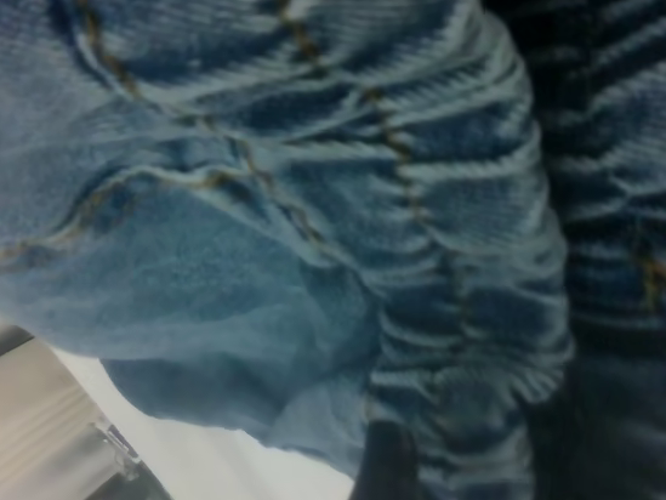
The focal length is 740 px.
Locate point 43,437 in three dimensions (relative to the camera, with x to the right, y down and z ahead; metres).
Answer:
(-0.402, 0.260, 1.020)

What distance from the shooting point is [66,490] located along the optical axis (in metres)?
2.54

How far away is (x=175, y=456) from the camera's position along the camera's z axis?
2.289 feet

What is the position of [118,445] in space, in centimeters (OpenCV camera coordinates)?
(-53.5, 49.0, 183.1)

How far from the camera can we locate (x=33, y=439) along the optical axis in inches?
39.73

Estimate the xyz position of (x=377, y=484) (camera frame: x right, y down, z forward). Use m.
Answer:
(0.006, 0.032, 0.100)

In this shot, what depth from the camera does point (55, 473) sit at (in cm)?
227.2

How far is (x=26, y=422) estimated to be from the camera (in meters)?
1.00

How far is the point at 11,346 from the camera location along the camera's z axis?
1.08m

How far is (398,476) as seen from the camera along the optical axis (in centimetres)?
10.3

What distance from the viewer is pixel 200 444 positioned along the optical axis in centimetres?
56.8

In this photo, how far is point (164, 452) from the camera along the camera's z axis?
0.72 metres
